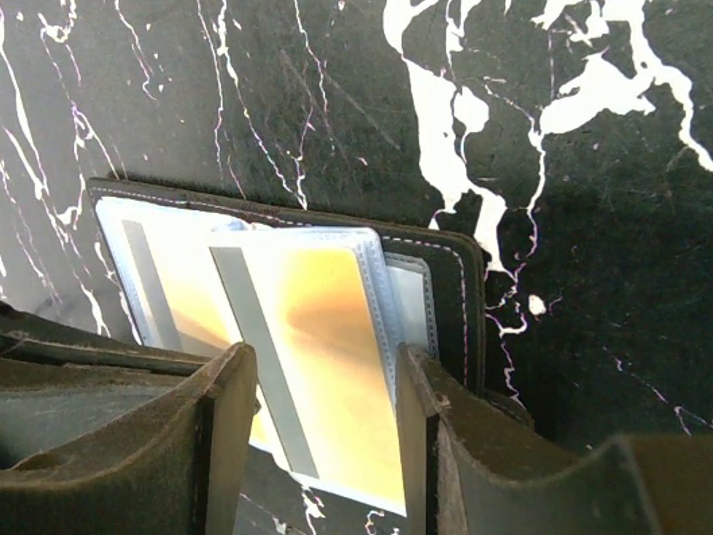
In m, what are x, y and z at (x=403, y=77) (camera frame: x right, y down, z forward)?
(0.010, -0.039, 0.122)

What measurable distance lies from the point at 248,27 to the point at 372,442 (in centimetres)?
11.6

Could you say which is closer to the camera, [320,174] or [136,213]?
[320,174]

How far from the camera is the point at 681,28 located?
0.09m

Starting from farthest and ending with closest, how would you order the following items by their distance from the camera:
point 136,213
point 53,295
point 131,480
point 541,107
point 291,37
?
point 53,295 → point 136,213 → point 291,37 → point 541,107 → point 131,480

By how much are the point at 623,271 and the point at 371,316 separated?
60 mm

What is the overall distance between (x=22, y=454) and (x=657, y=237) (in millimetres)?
177

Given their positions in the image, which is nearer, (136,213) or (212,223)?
(212,223)

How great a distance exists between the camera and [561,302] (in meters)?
0.12

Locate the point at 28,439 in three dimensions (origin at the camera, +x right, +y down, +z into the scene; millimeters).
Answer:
(-96, 50, 167)

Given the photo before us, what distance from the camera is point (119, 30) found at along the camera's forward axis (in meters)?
0.17

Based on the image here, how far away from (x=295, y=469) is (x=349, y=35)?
0.448ft

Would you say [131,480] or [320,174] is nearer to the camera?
[131,480]

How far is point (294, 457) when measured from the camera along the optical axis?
191mm

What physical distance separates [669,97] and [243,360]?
9.8 cm

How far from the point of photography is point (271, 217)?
16.0 cm

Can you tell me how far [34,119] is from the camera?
0.23 meters

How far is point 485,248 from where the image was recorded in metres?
0.13

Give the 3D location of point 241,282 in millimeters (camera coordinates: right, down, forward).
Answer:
(-33, 4, 168)

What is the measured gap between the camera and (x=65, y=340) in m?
0.18

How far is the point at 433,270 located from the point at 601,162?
44 mm

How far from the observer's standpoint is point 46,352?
0.17m

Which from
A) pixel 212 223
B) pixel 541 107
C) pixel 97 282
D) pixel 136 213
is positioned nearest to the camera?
pixel 541 107
